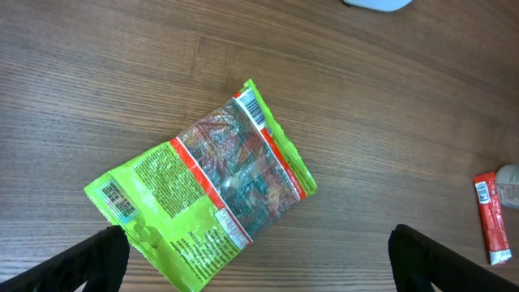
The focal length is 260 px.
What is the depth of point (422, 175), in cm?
36.4
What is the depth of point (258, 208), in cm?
26.0
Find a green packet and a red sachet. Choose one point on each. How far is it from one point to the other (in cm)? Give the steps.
Green packet: pixel (203, 186), depth ≈ 24.7 cm
Red sachet: pixel (491, 219), depth ≈ 40.4 cm
Gap in the image plane ≈ 41.8 cm
Depth gap = 40.4 − 24.7 = 15.7 cm
Distance = √(gap in the image plane² + depth gap²) = √(41.8² + 15.7²) = 44.7 cm
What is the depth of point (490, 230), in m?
0.41
